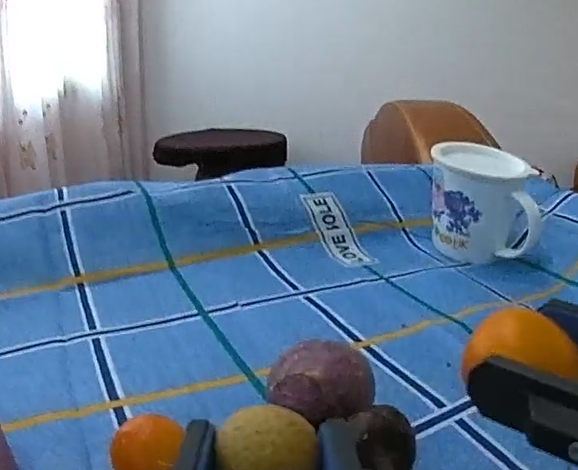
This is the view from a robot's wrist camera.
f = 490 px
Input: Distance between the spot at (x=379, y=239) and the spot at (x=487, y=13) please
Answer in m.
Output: 2.36 metres
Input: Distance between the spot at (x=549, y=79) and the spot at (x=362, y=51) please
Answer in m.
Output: 1.05 metres
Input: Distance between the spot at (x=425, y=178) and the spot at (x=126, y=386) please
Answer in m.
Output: 0.40 metres
